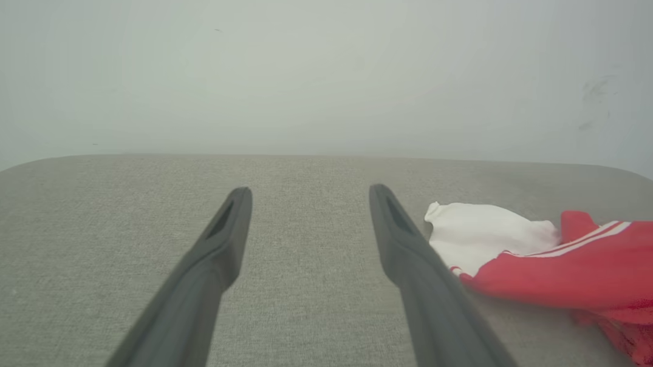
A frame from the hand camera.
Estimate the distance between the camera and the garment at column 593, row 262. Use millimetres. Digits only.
221

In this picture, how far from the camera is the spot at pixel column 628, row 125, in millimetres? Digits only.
731

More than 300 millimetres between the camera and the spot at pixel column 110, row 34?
Yes.

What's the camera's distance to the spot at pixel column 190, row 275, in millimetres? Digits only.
71

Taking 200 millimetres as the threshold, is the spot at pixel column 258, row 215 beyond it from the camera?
Yes.

